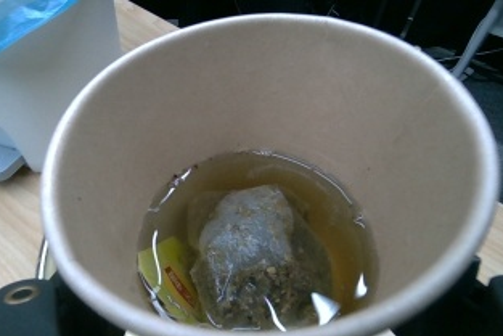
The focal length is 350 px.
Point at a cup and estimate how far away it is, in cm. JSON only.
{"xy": [302, 86], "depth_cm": 10.3}
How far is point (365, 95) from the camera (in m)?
0.091
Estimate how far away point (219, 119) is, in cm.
12.0
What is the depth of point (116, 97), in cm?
8.6
